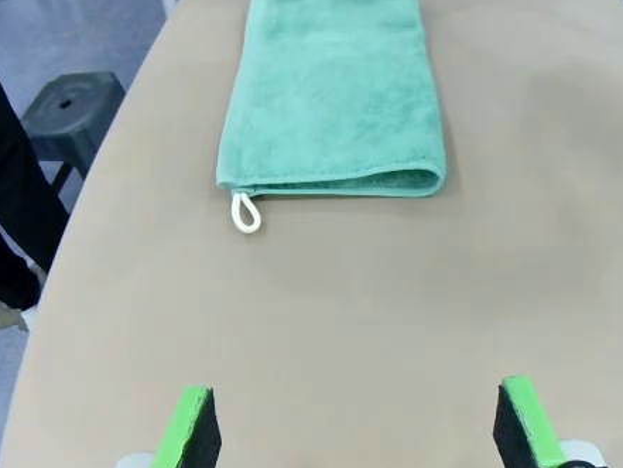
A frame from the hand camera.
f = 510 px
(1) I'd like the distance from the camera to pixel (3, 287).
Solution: 43.6 inches
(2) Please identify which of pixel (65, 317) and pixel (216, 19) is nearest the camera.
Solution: pixel (65, 317)
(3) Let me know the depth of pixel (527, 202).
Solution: 14.2 inches
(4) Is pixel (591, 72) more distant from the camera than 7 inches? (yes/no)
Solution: yes
